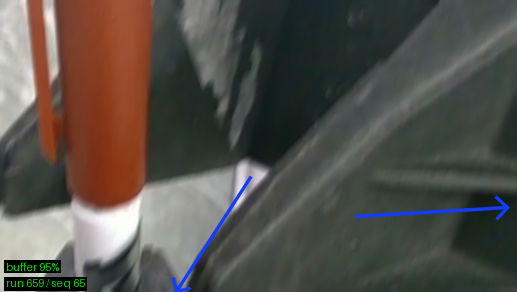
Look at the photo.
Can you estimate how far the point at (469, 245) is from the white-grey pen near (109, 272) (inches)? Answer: Approx. 3 inches
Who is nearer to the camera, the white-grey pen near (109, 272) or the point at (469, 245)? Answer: The white-grey pen near (109, 272)
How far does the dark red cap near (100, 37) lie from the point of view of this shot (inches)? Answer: Approx. 3 inches
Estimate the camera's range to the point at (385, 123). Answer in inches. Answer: Approx. 4 inches
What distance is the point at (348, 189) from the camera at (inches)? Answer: Approx. 4 inches
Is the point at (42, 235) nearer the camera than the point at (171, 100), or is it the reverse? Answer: The point at (171, 100)
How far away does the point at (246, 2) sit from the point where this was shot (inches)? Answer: Approx. 6 inches
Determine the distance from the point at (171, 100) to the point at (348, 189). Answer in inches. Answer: Approx. 2 inches
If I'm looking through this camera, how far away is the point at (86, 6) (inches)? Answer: Approx. 3 inches
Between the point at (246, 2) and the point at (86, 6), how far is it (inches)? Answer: Approx. 3 inches
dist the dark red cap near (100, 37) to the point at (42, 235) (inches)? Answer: Approx. 15 inches
